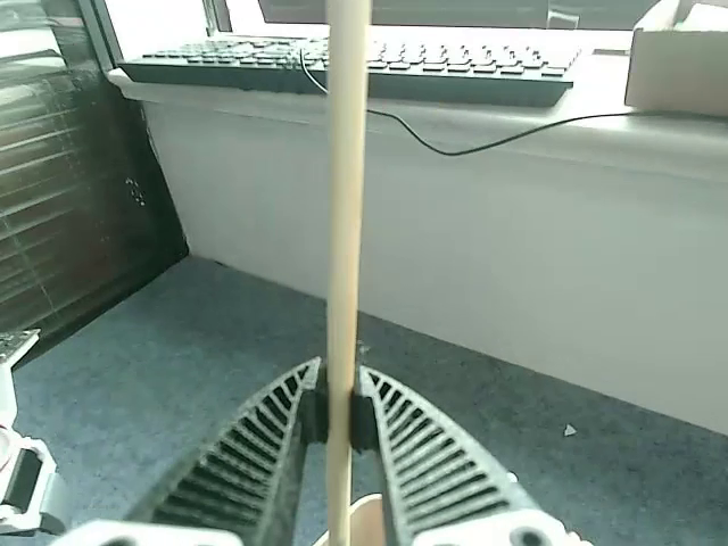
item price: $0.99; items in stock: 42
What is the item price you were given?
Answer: $0.99
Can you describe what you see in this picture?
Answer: My two ribbed gripper fingers are holding an upright pale stick above a blue-grey floor, with a black keyboard and its cable on a white ledge behind it.
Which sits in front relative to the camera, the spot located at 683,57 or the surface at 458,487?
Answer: The surface at 458,487.
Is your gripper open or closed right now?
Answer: My gripper is closed around something, with its fingertips nearly together.
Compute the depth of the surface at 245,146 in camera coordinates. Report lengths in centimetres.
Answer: 59.4 cm.
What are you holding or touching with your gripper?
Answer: A pale wooden stick
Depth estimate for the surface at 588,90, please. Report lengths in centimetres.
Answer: 40.2 cm.
